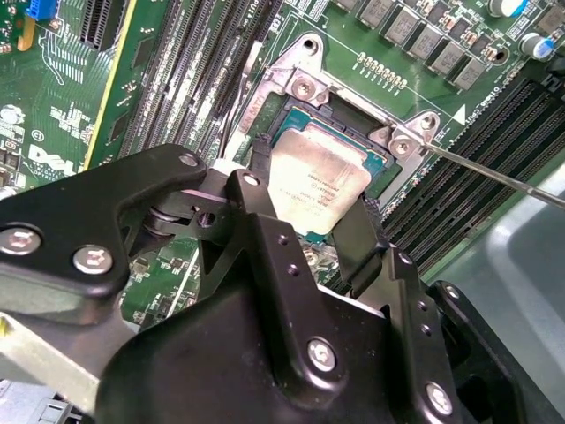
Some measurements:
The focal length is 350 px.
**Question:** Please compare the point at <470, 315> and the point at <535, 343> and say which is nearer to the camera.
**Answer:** point at <470, 315>

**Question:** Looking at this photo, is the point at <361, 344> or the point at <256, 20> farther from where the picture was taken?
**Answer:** point at <256, 20>

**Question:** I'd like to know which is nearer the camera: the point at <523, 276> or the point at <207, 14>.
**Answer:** point at <207, 14>

